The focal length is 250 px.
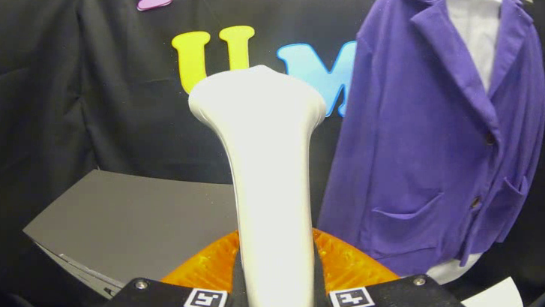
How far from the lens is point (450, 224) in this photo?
0.327m

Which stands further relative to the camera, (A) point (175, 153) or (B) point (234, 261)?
(A) point (175, 153)

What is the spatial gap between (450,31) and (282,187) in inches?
12.35

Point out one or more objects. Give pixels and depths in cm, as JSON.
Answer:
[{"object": "grey flat worktop", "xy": [136, 221], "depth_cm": 37.2}, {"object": "purple button-front jacket", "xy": [435, 145], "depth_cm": 29.5}, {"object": "glossy white plastic garment steamer", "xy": [271, 206], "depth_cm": 11.2}]

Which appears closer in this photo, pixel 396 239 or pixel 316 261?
pixel 316 261

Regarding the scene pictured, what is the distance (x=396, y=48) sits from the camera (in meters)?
0.257

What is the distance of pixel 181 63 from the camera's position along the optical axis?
83.1 centimetres

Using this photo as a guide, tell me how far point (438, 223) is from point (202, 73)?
0.895 metres

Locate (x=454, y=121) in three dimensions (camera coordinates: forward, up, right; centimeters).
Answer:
(27.3, 4.2, 25.5)

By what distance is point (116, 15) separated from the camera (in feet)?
2.315

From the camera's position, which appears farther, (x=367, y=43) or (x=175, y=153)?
(x=175, y=153)

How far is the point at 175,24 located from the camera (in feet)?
2.525

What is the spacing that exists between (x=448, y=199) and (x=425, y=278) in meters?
0.341

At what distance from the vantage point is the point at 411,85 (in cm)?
27.1

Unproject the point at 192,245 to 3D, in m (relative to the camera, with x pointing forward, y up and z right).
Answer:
(0.331, -0.159, -0.118)

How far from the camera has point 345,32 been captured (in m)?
0.754

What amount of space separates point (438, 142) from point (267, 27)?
0.749 m

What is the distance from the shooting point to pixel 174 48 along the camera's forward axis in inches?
31.75
